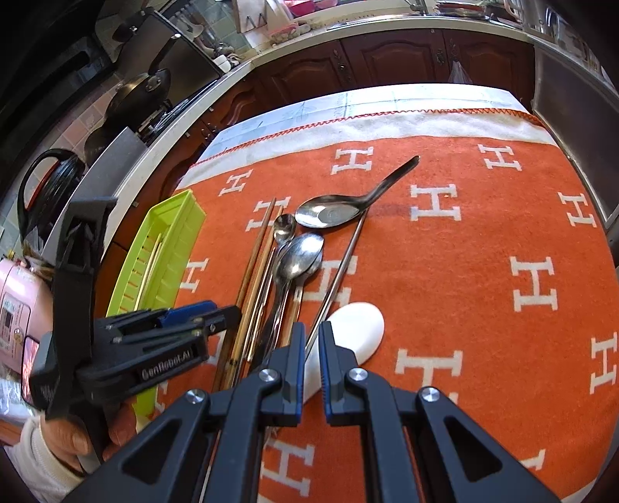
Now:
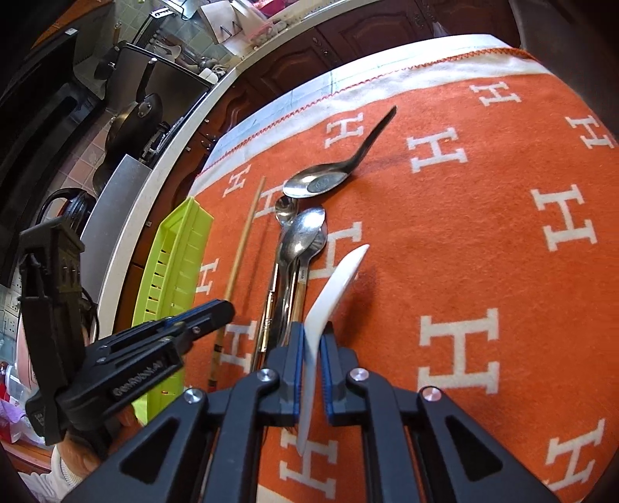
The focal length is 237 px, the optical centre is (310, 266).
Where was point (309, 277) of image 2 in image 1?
[303, 298]
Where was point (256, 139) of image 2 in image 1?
[261, 143]
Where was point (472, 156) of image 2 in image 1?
[465, 215]
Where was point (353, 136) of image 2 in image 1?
[360, 169]
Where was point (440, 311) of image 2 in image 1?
[415, 346]
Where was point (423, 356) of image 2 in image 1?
[397, 381]
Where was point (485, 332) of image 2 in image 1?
[450, 368]
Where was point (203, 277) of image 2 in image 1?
[190, 274]
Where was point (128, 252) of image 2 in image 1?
[112, 230]
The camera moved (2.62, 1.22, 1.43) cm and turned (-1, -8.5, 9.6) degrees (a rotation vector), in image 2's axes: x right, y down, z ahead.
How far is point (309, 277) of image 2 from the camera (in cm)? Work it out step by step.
In image 1: (303, 298)
Lens distortion: small
Corrected for the turn = (303, 298) rotated by (1, 8.5, -9.6) degrees = (343, 292)
Shift in x = 343 - 309 = 34 px
Pixels from centre = 343 - 310 = 33 px
Depth = (focal length × move right - pixels from centre × move ahead) / shift = (237 × 2.62 - 33 × 1.43) / 34 = (620.94 - 47.19) / 34 = 573.75 / 34 = 16.9 cm
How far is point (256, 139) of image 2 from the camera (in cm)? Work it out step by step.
In image 1: (261, 143)
Lens distortion: too large to triangulate
Depth by eye ≈ 34.6 cm
